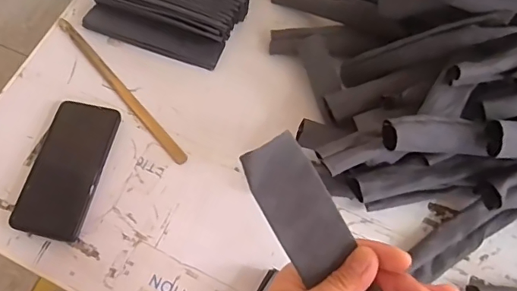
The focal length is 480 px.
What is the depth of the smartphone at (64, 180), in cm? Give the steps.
Opposite edges: (89, 104), (40, 236)
Real span across the view ≈ 16.3 cm
Span in the image = √((89 − 40)² + (236 − 104)²) = 141 px
Depth = focal length × real span ÷ span in the image = 480 × 16.3 ÷ 141 = 55.5 cm
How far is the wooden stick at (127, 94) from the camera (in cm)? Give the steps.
Opposite edges: (59, 20), (184, 163)
Real span across the view ≈ 23.8 cm
Span in the image = √((184 − 59)² + (163 − 20)²) = 190 px
Depth = focal length × real span ÷ span in the image = 480 × 23.8 ÷ 190 = 60.1 cm
